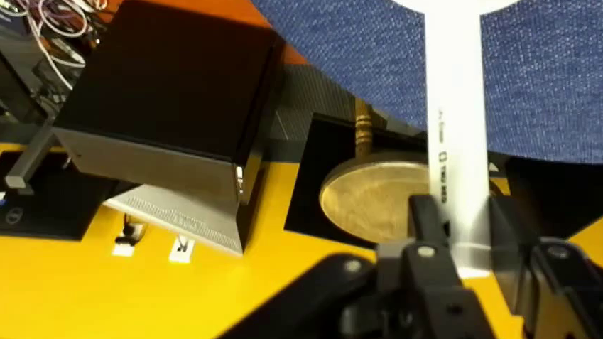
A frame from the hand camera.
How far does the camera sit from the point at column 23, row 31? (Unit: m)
1.613 metres
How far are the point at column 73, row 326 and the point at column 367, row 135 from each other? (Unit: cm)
125.2 centimetres
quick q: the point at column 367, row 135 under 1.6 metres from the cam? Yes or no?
yes
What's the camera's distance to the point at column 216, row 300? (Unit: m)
1.738 metres
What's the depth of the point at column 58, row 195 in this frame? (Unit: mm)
1828 millimetres
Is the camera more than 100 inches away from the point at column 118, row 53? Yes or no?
no
